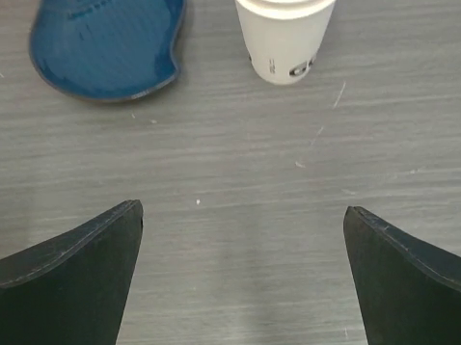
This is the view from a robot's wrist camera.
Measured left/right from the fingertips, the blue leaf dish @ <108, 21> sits 0.140 meters left.
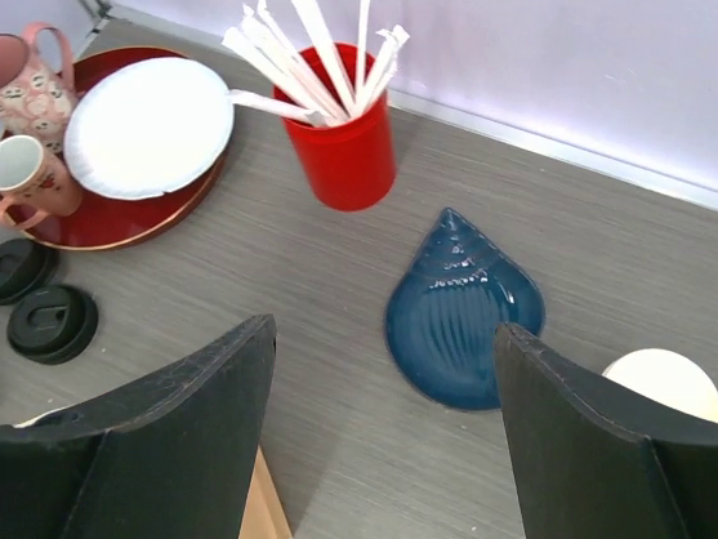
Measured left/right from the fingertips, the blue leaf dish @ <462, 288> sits 0.076 meters right.
